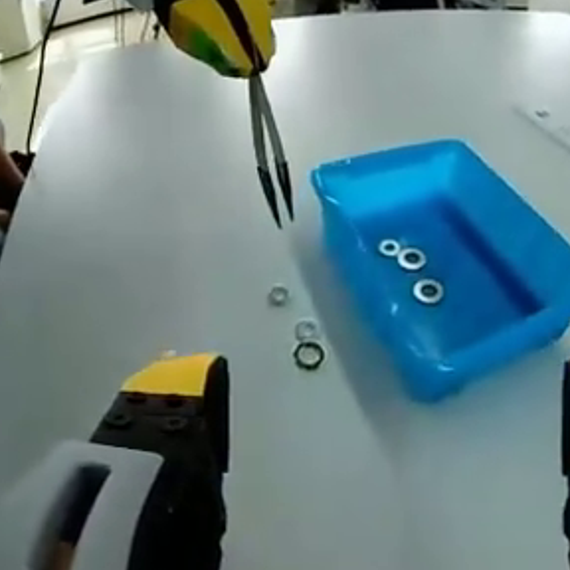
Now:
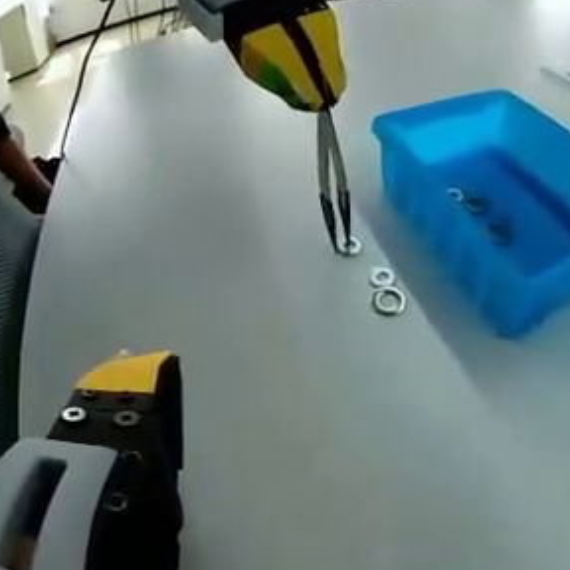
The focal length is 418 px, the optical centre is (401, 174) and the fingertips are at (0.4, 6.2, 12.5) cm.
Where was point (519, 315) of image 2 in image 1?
[430, 389]
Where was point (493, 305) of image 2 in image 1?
[408, 374]
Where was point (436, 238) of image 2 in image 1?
[364, 296]
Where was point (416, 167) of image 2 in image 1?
[354, 221]
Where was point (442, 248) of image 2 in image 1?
[369, 306]
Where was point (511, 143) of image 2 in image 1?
[460, 194]
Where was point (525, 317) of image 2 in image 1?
[441, 389]
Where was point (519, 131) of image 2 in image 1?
[468, 184]
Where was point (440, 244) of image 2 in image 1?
[367, 302]
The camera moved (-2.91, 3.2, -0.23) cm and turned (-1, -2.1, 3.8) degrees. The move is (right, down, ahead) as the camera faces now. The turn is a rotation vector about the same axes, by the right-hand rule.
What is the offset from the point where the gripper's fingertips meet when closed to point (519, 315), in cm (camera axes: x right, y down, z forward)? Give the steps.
In image 1: (430, 389)
Lens distortion: too large to triangulate
Depth by eye ≈ 18.7 cm
Right of the camera ≈ 5.7 cm
Down from the camera ≈ 6.8 cm
Offset = (right, down, depth) - fingertips = (5.7, 6.8, 18.7) - (0.4, 6.2, 12.5) = (5.3, 0.6, 6.2) cm
Is that point where the fingertips would close? no
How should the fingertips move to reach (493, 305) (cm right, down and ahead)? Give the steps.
In image 1: (408, 374)
Lens distortion: too large to triangulate
Depth by eye ≈ 20.2 cm
Right of the camera ≈ 4.7 cm
Down from the camera ≈ 6.7 cm
Offset = (right, down, depth) - fingertips = (4.7, 6.7, 20.2) - (0.4, 6.2, 12.5) = (4.3, 0.5, 7.7) cm
Is that point where the fingertips would close? no
